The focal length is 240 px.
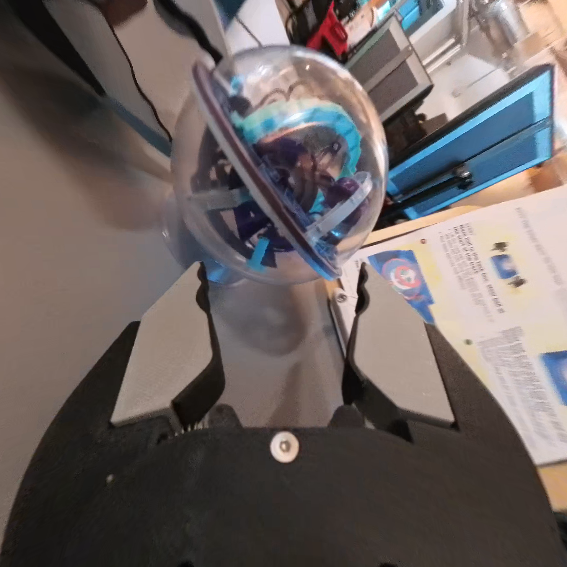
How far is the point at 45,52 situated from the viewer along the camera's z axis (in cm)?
17.5

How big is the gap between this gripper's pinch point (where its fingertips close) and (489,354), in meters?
0.28

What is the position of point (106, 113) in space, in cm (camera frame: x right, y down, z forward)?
(-14.6, -14.0, 19.6)

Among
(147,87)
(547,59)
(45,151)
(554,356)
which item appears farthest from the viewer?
(547,59)

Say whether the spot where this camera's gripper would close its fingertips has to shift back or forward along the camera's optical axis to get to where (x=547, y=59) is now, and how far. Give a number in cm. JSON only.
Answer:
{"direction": "forward", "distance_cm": 341.3}

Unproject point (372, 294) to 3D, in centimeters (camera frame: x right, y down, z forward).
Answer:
(3.9, 0.5, 10.3)

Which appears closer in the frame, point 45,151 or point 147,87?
point 45,151

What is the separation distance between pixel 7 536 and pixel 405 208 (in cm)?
74.6

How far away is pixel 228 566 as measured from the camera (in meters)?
0.04

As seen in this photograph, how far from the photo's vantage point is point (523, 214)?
0.30m

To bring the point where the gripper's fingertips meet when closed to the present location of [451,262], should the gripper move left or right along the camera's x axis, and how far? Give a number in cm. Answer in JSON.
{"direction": "right", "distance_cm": 20.9}

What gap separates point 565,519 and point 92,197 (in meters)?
2.02

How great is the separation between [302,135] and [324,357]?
0.27m

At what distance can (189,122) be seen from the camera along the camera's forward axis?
0.450 ft

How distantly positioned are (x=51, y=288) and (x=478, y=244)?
0.41 meters

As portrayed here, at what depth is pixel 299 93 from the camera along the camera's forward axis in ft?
0.43

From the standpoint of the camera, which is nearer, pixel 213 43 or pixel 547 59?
pixel 213 43

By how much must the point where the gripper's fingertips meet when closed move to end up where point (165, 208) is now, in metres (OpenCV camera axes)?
(-0.104, -0.053, 0.058)

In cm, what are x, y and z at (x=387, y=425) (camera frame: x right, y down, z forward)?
(2.8, 3.8, 6.4)

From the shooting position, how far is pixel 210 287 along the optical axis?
0.721 ft

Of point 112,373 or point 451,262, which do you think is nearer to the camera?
point 112,373

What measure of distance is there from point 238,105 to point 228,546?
6.38 inches

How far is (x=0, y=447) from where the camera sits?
106mm

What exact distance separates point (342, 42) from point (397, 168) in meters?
2.48

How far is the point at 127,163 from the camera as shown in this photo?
0.20 meters

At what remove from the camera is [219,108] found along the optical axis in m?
0.11

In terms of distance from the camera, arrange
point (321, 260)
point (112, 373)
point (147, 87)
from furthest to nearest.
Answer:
point (147, 87) → point (321, 260) → point (112, 373)
